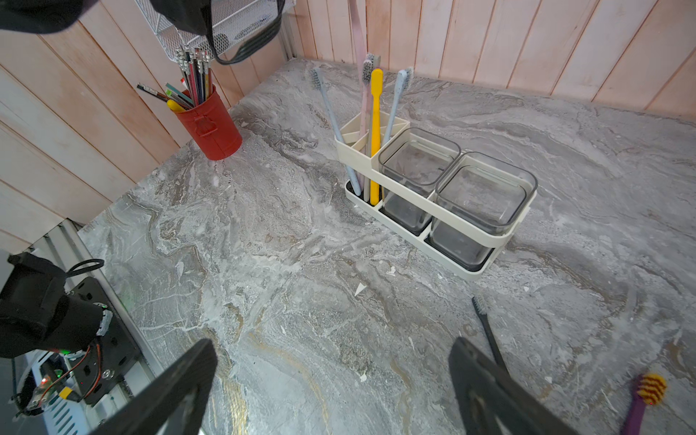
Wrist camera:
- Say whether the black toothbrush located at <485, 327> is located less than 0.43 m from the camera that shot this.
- yes
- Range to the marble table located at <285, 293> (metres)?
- The depth is 0.351 m.
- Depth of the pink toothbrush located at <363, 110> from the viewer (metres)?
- It's roughly 0.306 m from the lens.
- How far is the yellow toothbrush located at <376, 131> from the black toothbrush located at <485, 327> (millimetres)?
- They're about 250 mm apart.
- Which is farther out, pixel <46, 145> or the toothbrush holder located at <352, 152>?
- Pixel <46, 145> is the farther one.
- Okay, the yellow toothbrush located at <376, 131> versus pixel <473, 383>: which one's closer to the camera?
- I'd say pixel <473, 383>.
